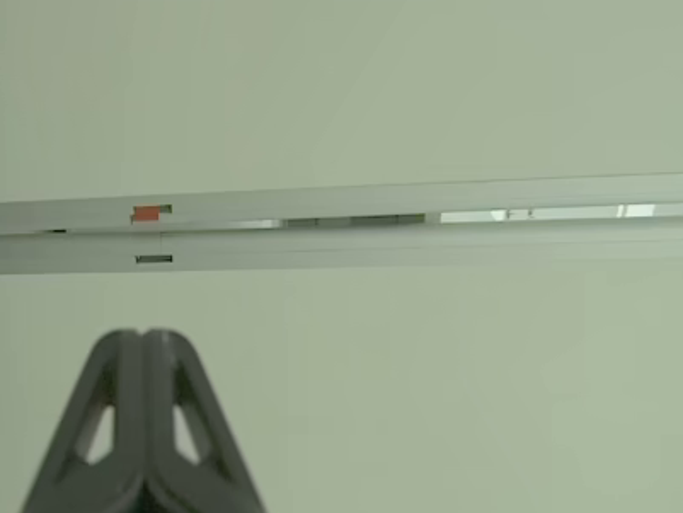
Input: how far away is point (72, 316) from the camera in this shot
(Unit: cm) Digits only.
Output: 78.5
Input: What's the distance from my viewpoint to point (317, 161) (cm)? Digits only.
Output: 76.1
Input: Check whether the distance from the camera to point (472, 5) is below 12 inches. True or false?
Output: false
